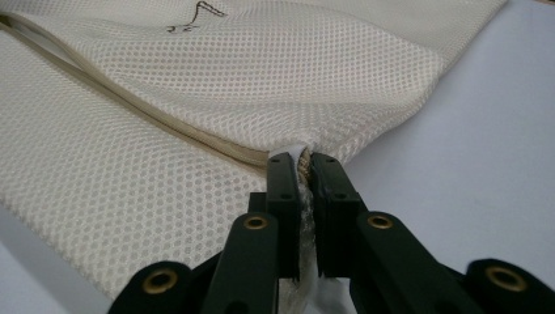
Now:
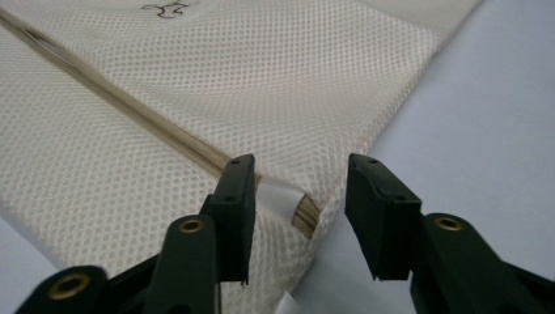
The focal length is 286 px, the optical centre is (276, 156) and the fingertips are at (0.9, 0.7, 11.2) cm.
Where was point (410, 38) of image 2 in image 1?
[416, 60]
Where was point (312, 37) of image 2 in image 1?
[318, 53]
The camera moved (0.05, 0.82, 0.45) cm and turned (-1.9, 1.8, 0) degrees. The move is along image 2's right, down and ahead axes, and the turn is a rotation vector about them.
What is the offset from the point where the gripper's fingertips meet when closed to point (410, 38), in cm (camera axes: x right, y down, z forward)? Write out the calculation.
Match in image 1: (416, 60)
Lens distortion: small
Without the rotation = (416, 60) rotated by (1.9, -1.8, 0) degrees = (407, 51)
Shift in y = 51 - 38 = 13 px
Pixels from centre = 51 - 156 = -105 px
Depth = (focal length · move down - pixels from centre · move ahead) / shift = (286 · 0.82 - (-105) · 0.45) / 13 = (234.52 - (-47.25)) / 13 = 281.77 / 13 = 21.7 cm
Right of the camera ≈ 10.2 cm
Down from the camera ≈ -9.1 cm
From the fingertips = (right, down, depth) - fingertips = (10.2, -9.1, 21.7) - (0.9, 0.7, 11.2) = (9.3, -9.8, 10.5) cm
Between the fingers? no
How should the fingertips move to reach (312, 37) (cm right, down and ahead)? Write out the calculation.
Match in image 1: (318, 53)
Lens distortion: small
Without the rotation = (318, 53) rotated by (1.9, -1.8, 0) degrees = (309, 43)
Shift in y = 43 - 37 = 6 px, too small to triangulate
Estimated depth ≈ 21.7 cm
Right of the camera = (x - centre x) · depth / focal length = (312 - 276) · 21.7 / 286 = 2.7 cm
Down from the camera = (y - centre y) · depth / focal length = (37 - 156) · 21.7 / 286 = -9.0 cm
From the fingertips = (right, down, depth) - fingertips = (2.7, -9.0, 21.7) - (0.9, 0.7, 11.2) = (1.8, -9.7, 10.5) cm
Between the fingers? no
